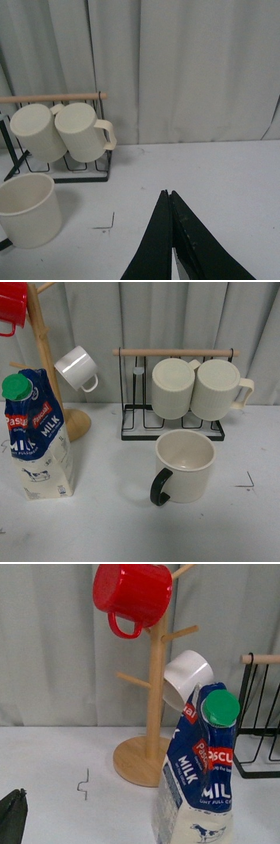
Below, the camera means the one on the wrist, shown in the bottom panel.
Is the milk at x=197, y=781 left or right of the gripper, and by how much, in millimeters? Just the number. Count right as positive.

64

Question for the scene: gripper goes 100 millimetres ahead in its facing direction — is the milk at x=197, y=781 still beyond it? (yes/no)

Yes

